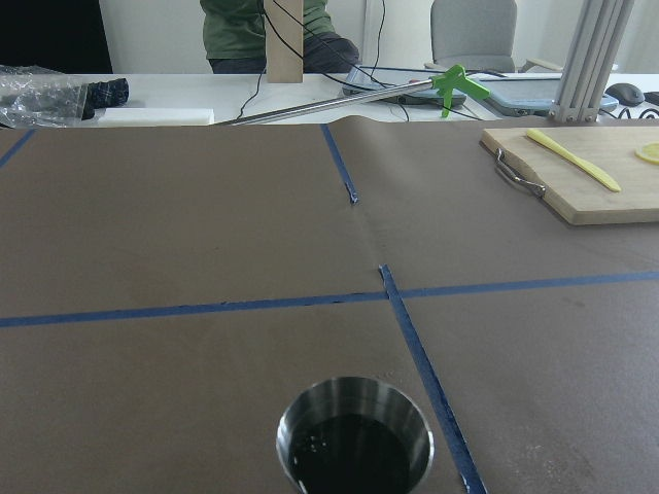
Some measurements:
What's the spatial distance between the surface at 478,206 and the surface at 150,160, in m? No need to be exact. Return JSON. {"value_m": 0.39}
Now determine: the surface at 478,206 or the surface at 436,470, which is farther from the camera? Return JSON. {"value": "surface at 478,206"}
What's the z-distance of the surface at 518,151 from the camera, in m? No need to be exact. Return JSON. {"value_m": 0.60}
Does the surface at 150,160 lie beyond 0.3 m of the camera? Return JSON. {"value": true}
What is the distance between the camera and the surface at 3,72, in m? No need to be exact. Return JSON. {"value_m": 0.88}
Range to the surface at 224,92, in m? No need to be exact. Return JSON. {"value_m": 1.16}
